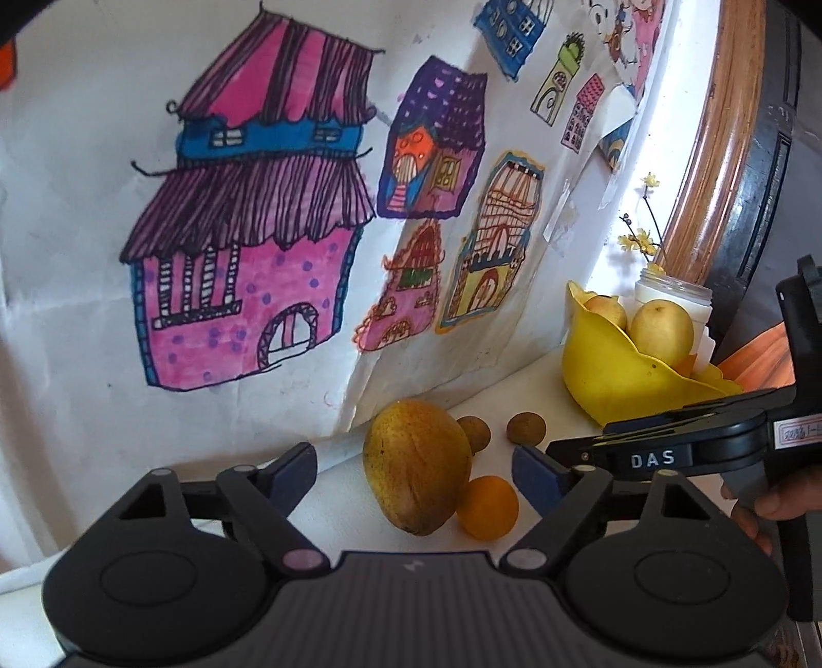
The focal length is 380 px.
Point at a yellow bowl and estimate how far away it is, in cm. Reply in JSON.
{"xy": [617, 384], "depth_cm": 29.2}
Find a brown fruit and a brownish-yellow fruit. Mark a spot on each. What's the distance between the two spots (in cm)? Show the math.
Brown fruit: pixel (526, 427), depth ≈ 26.5 cm
Brownish-yellow fruit: pixel (417, 453), depth ≈ 16.6 cm
Gap in the image plane ≈ 8.0 cm
Depth gap = 26.5 - 16.6 = 9.9 cm
Total distance = √(gap in the image plane² + depth gap²) = √(8.0² + 9.9²) = 12.7 cm
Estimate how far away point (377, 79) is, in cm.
9.2
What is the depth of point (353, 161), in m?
0.10
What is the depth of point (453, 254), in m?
0.17
